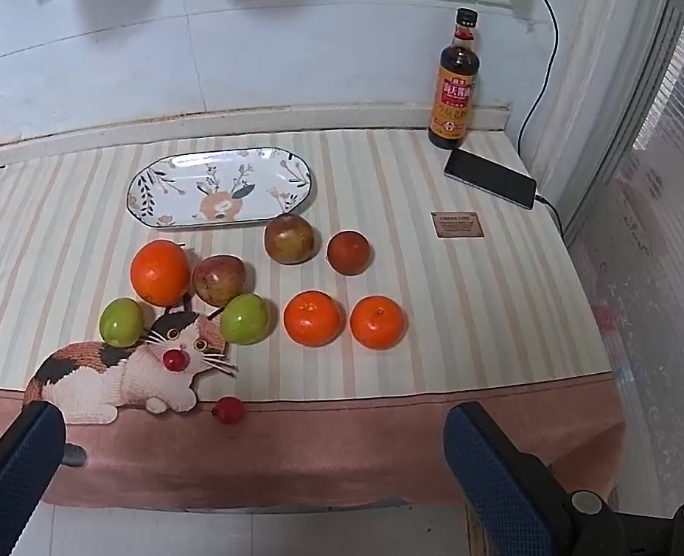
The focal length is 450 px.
- So is pixel x=72, y=226 further from the camera than 38 cm, would you say? (yes/no)
- yes
- Give me the range from the camera to pixel x=531, y=537.
- I'd estimate 7.5 cm.
- How far from the camera would you say pixel x=125, y=282 is?
- Roughly 57.1 cm from the viewpoint.
